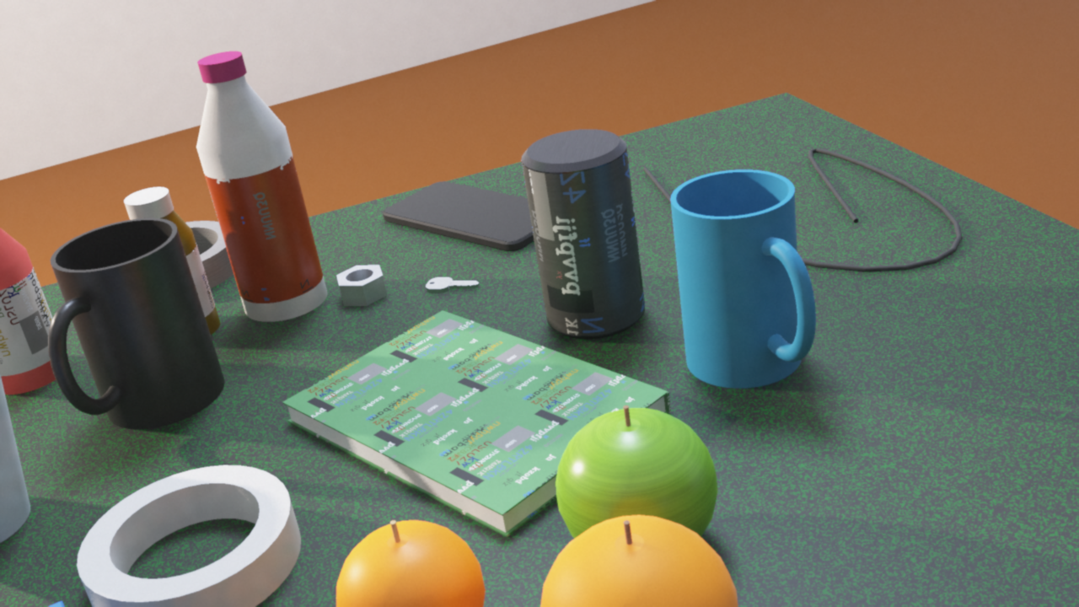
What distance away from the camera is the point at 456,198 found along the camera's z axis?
0.983m

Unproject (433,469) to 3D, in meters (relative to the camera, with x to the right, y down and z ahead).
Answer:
(-0.057, 0.089, 0.626)

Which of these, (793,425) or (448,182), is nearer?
(793,425)

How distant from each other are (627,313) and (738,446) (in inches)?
5.84

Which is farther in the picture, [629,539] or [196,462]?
[196,462]

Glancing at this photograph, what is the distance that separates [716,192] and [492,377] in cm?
17.3

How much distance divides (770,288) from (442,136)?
3032mm

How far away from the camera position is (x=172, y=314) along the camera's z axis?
71.5 centimetres

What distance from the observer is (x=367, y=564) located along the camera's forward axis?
49.6cm

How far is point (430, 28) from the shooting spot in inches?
171.07

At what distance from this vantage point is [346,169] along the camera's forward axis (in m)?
3.467

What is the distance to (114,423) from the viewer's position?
74.5 cm

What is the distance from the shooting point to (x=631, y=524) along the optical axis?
18.48 inches

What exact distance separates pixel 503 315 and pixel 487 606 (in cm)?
28.8

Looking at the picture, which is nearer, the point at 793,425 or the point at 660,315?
the point at 793,425

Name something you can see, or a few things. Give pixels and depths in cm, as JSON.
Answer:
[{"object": "mug", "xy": [742, 278], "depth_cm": 64.6}, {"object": "bottle", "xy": [257, 196], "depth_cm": 80.0}]

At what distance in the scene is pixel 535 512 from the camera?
60.2 cm

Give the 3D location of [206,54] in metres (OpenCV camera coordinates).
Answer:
(-1.146, -0.856, 4.013)
